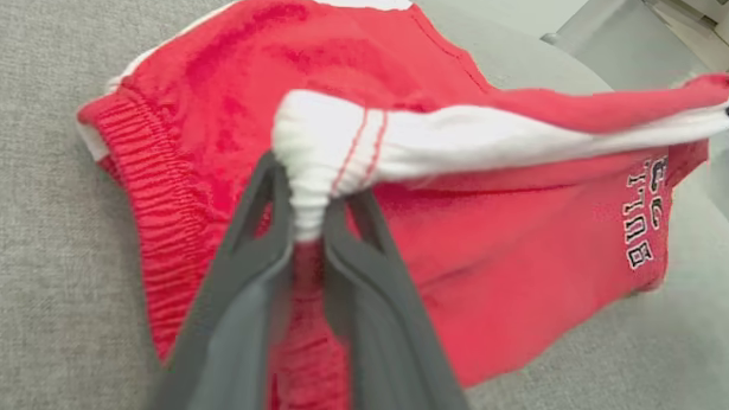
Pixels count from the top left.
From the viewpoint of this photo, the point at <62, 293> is 0.151 metres away.
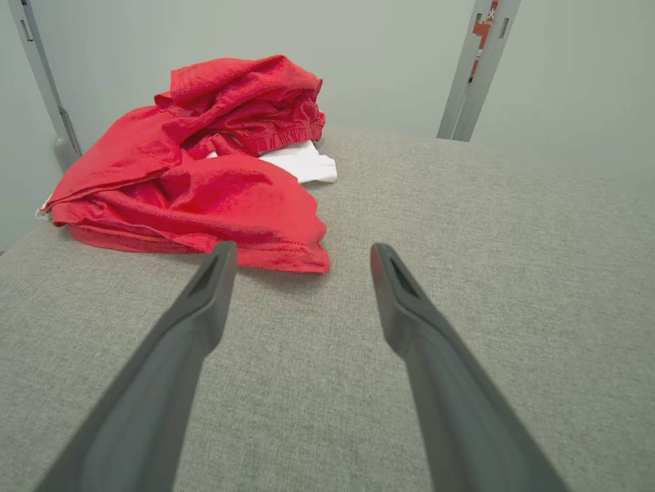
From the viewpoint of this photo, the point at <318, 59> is 0.712 metres away.
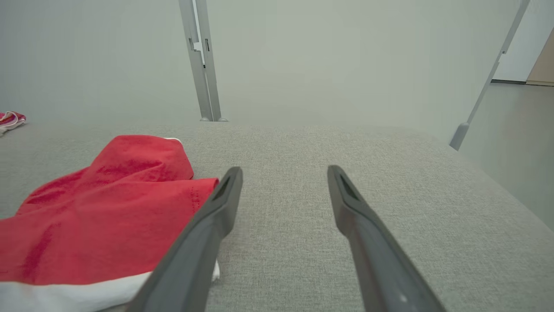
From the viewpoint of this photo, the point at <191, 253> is 0.063 metres away.
